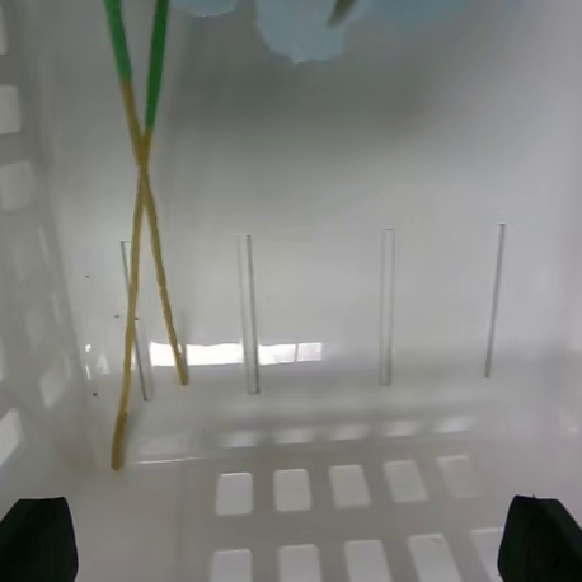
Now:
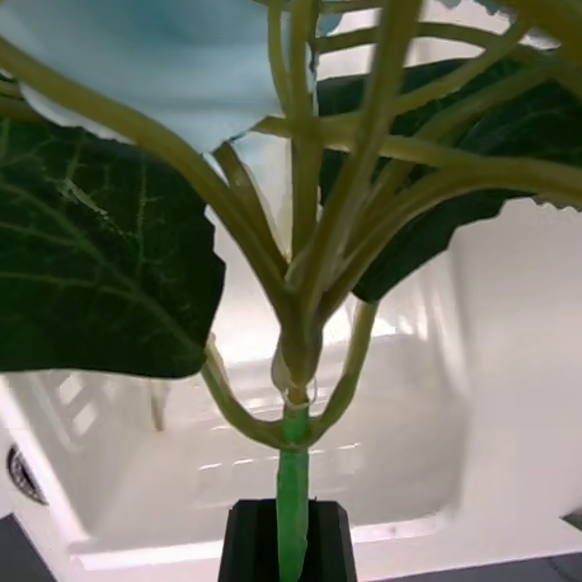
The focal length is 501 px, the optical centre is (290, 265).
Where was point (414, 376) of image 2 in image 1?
[553, 417]
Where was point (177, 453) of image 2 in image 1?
[156, 517]
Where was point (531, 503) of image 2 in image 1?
out of view
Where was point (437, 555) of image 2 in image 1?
out of view
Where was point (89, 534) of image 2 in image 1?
out of view
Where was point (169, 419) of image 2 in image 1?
[138, 453]
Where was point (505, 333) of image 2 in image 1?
out of view
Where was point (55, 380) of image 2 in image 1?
out of view
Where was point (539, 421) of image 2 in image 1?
out of view
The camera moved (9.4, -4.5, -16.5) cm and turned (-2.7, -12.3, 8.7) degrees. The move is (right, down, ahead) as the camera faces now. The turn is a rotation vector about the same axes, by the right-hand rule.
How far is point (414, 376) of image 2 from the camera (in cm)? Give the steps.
Match in image 1: (553, 417)
Lens distortion: small
Corrected for the turn = (553, 417) rotated by (2.7, 12.3, -8.7) degrees = (728, 357)
Disparity in x = 728 - 414 = 314 px
Pixels from centre = 728 - 290 = 438 px
Depth = (focal length * move right - pixels from centre * move ahead) / disparity = (501 * 9.4 - 438 * (-16.5)) / 314 = (4709.4 - (-7227)) / 314 = 11936.4 / 314 = 38.0 cm
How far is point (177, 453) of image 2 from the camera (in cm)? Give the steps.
Match in image 1: (156, 517)
Lens distortion: small
Corrected for the turn = (156, 517) rotated by (2.7, 12.3, -8.7) degrees = (304, 491)
Disparity in x = 304 - 177 = 127 px
Pixels from centre = 304 - 290 = 14 px
Depth = (focal length * move right - pixels from centre * move ahead) / disparity = (501 * 9.4 - 14 * (-16.5)) / 127 = (4709.4 - (-231)) / 127 = 4940.4 / 127 = 38.9 cm
